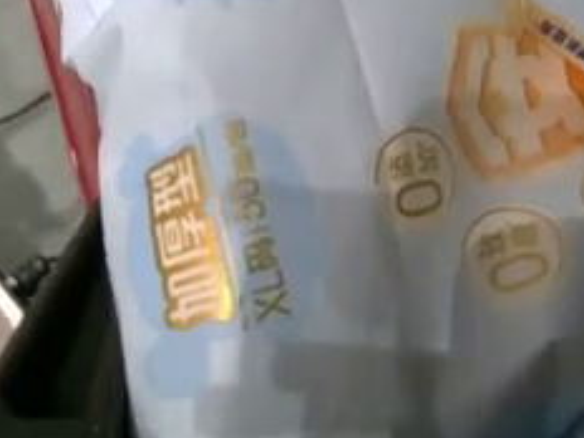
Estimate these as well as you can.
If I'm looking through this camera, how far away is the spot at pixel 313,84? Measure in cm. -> 8.8
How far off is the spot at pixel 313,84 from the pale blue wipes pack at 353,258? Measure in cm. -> 1.9
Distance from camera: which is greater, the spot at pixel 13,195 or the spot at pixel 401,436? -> spot at pixel 13,195
